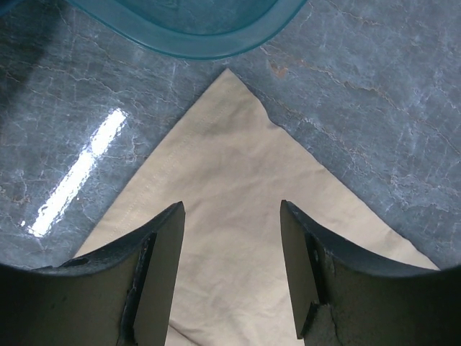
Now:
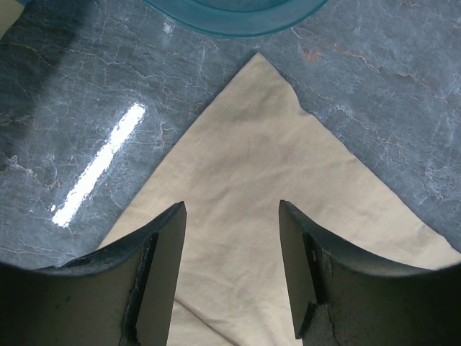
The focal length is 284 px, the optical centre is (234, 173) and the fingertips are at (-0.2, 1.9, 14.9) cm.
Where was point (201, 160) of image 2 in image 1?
[173, 173]
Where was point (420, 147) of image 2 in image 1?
[385, 156]
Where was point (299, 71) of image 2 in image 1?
[268, 86]
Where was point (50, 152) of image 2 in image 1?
[19, 168]
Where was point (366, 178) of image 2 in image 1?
[335, 187]
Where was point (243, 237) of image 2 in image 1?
[216, 247]
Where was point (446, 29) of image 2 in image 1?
[405, 46]
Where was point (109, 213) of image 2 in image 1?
[81, 227]
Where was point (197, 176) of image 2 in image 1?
[169, 189]
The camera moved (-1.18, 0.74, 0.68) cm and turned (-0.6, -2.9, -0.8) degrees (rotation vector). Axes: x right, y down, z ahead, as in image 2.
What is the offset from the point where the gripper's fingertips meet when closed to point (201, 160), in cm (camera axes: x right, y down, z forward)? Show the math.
Match in image 1: (173, 173)
Lens distortion: small
Corrected for the turn = (173, 173) rotated by (0.6, 2.9, 0.8) degrees = (188, 169)
Parallax in x = 188 - 201 = -13 px
Pixels from centre = 188 - 234 = -46 px
Depth = (focal length * move right - pixels from centre * move ahead) / parallax = (284 * (-1.18) - (-46) * 0.68) / (-13) = (-335.12 - (-31.28)) / (-13) = -303.84 / (-13) = 23.4 cm
Right of the camera = (x - centre x) * depth / focal length = (201 - 234) * 23.4 / 284 = -2.7 cm
Down from the camera = (y - centre y) * depth / focal length = (160 - 173) * 23.4 / 284 = -1.1 cm
From the fingertips = (right, down, depth) - fingertips = (-2.7, -1.1, 23.4) - (-0.2, 1.9, 14.9) = (-2.5, -3.0, 8.5) cm
Would closing now pinch that exact spot? no
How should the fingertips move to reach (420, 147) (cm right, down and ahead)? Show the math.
Match in image 1: (385, 156)
Lens distortion: small
Corrected for the turn = (385, 156) rotated by (0.6, 2.9, 0.8) degrees = (404, 155)
Parallax in x = 404 - 420 = -16 px
Pixels from centre = 404 - 234 = 170 px
Depth = (focal length * move right - pixels from centre * move ahead) / parallax = (284 * (-1.18) - 170 * 0.68) / (-16) = (-335.12 - 115.6) / (-16) = -450.72 / (-16) = 28.2 cm
Right of the camera ~ 18.7 cm
Down from the camera ~ -2.7 cm
From the fingertips = (right, down, depth) - fingertips = (18.7, -2.7, 28.2) - (-0.2, 1.9, 14.9) = (18.9, -4.6, 13.3) cm
Would closing now pinch that exact spot? no
